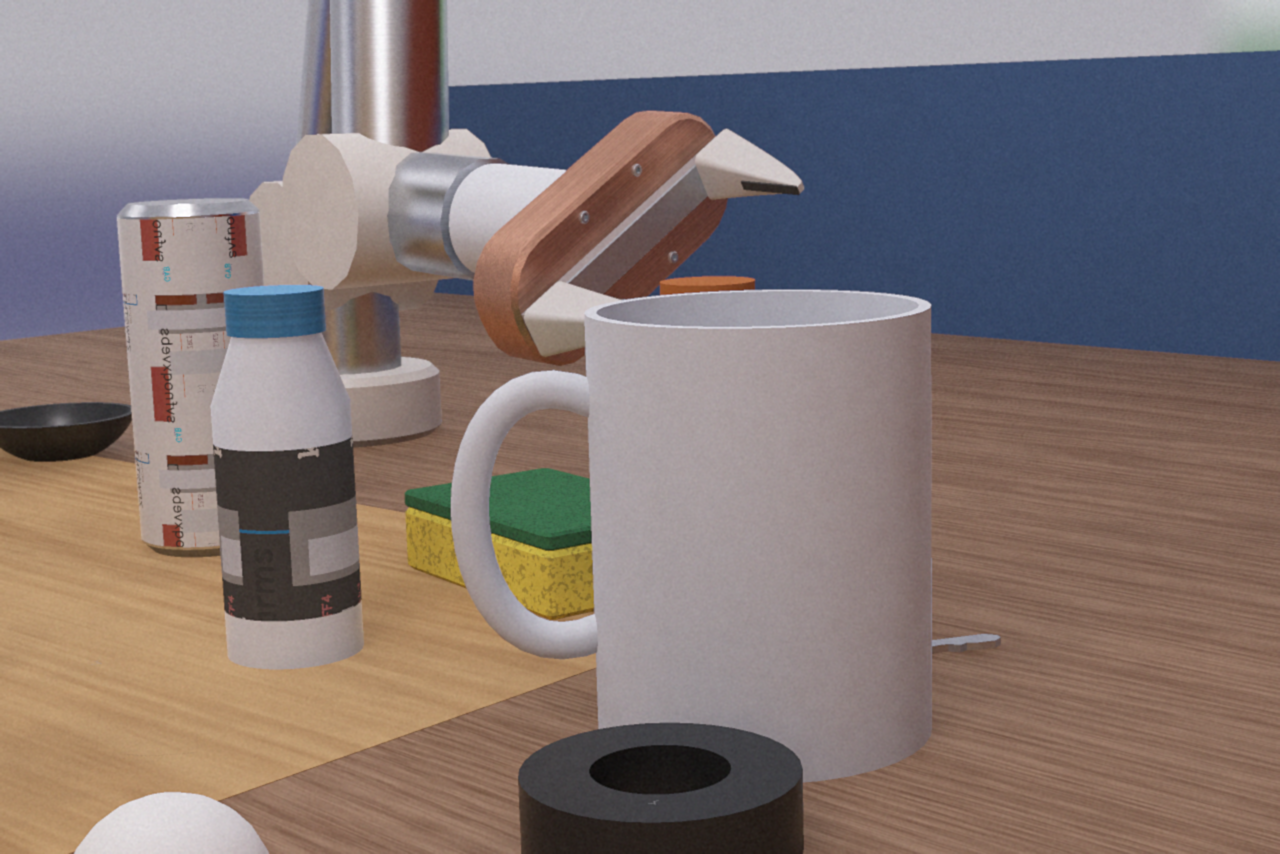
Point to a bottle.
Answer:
[285, 485]

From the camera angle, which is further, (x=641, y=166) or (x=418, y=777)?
(x=641, y=166)

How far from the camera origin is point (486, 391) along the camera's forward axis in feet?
3.67

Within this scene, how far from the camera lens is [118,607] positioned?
2.126 feet

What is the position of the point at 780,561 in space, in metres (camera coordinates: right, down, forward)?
(0.034, 0.032, 0.454)

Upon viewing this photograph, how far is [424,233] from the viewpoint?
82.4 centimetres

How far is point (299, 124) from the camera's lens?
0.94m

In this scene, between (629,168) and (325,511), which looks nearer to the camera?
(325,511)

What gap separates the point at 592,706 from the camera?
0.53 meters

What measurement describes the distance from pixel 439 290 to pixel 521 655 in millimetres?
1174

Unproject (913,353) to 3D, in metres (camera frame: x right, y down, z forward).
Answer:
(0.068, -0.018, 0.465)

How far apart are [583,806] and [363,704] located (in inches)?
5.87

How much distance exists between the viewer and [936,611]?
614 mm

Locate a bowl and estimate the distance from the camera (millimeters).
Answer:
(62, 436), 910 millimeters

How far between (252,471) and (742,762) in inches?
8.04

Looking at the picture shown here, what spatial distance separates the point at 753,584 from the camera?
45.5cm

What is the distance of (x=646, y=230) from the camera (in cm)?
76.9

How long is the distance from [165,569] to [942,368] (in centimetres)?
59.1

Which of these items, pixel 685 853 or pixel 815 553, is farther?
pixel 815 553
